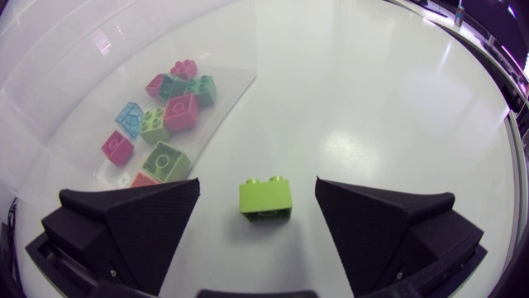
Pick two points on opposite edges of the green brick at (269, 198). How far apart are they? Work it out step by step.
Real size ≈ 3.1 cm
Edge pixels: (240, 201), (290, 196)
Size in the image = √((290 - 240)² + (201 - 196)²) = 50 px
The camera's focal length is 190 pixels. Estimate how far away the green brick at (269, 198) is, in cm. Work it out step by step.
Depth = focal length · real size / size in the image = 190 · 3.1 / 50 = 11.8 cm
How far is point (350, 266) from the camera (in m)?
0.061
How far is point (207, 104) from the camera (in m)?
0.158
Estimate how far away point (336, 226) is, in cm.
7.8
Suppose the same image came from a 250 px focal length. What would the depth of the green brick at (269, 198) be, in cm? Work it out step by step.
Depth = focal length · real size / size in the image = 250 · 3.1 / 50 = 15.5 cm
